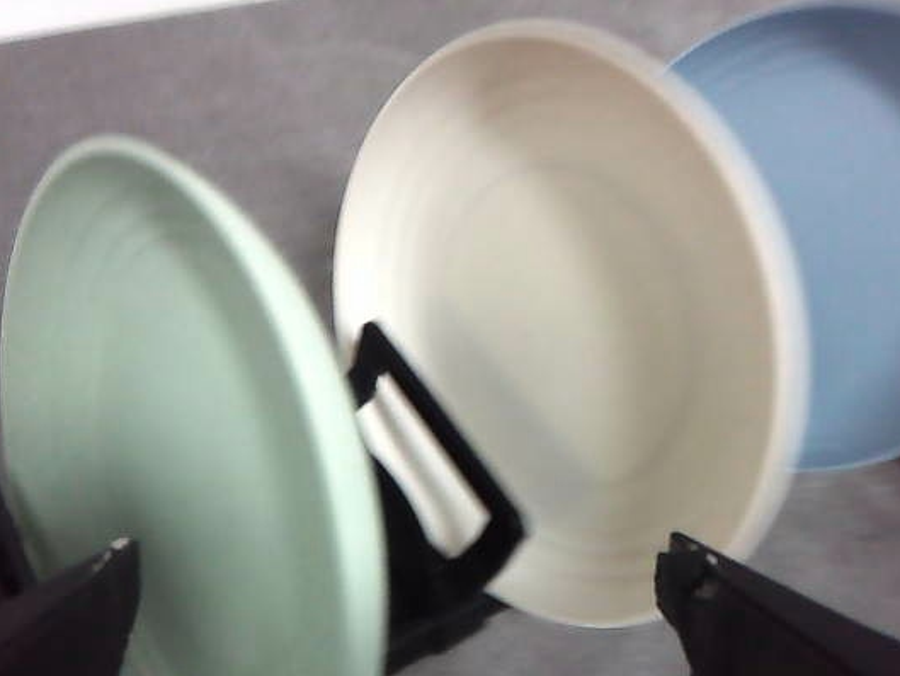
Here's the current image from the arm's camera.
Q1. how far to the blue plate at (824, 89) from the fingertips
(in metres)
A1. 0.330 m.

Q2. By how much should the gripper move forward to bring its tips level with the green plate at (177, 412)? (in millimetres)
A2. 115 mm.

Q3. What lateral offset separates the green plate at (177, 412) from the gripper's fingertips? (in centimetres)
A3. Left 7.2 cm.

